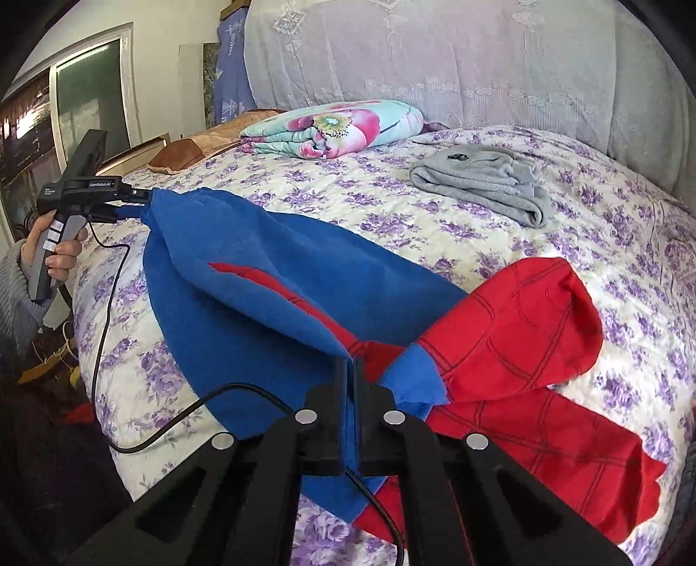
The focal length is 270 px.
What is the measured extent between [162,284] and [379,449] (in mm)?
266

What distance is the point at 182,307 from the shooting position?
203 millimetres

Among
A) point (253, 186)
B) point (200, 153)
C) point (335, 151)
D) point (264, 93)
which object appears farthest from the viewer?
point (264, 93)

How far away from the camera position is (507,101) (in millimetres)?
494

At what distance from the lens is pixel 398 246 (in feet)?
0.959

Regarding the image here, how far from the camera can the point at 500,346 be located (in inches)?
6.39

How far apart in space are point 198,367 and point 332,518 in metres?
0.134

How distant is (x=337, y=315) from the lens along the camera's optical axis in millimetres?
199

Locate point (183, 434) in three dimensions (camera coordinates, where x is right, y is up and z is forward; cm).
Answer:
(-10.7, -8.8, 13.1)

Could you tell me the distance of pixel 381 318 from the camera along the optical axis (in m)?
0.191

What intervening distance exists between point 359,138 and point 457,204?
0.332m

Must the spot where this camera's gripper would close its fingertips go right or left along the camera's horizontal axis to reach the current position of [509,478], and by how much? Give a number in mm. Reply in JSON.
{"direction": "right", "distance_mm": 39}

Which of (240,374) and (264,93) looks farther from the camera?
(264,93)

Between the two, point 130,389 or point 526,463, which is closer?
point 526,463

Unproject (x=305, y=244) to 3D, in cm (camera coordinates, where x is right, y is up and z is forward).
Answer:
(-4.4, 5.1, 25.4)

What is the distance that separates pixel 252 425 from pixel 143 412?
9.4 cm

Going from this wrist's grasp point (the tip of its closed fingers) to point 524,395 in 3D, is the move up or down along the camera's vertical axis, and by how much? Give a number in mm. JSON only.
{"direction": "down", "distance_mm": 30}

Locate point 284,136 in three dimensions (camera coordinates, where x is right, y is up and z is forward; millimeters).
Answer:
(-175, 425, 603)

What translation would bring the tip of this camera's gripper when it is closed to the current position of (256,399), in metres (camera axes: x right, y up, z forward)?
(-0.058, -0.025, 0.017)

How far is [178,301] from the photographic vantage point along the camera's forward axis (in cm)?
20.8

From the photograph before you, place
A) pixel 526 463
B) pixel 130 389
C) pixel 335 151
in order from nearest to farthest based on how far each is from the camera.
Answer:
pixel 526 463 → pixel 130 389 → pixel 335 151

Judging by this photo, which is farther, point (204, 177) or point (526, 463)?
point (204, 177)

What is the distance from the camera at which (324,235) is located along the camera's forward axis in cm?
27.3

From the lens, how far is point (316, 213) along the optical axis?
0.369 meters

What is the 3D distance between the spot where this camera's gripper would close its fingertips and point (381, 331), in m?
0.059

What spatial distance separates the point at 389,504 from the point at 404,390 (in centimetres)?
6.3

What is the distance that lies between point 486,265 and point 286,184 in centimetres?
36.2
